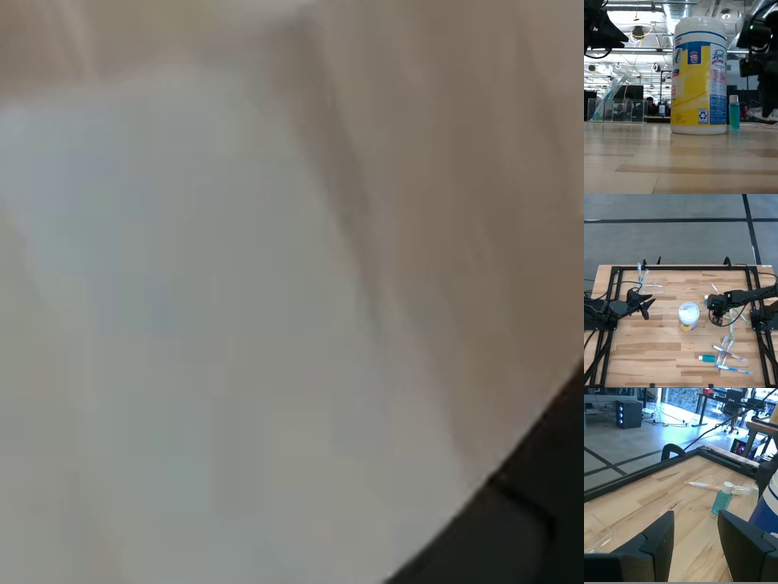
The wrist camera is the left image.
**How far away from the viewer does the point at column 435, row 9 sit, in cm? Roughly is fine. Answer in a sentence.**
The z-distance from the camera to the point at column 435, row 9 is 14 cm.

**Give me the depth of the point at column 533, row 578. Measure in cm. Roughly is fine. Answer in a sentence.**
From where the picture was taken, the point at column 533, row 578 is about 6 cm away.

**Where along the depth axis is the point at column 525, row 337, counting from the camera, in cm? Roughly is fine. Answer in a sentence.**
The point at column 525, row 337 sits 14 cm from the camera.

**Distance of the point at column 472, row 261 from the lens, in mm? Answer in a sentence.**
The point at column 472, row 261 lies at roughly 141 mm from the camera.

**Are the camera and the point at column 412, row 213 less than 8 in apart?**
yes

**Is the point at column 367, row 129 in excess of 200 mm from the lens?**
no

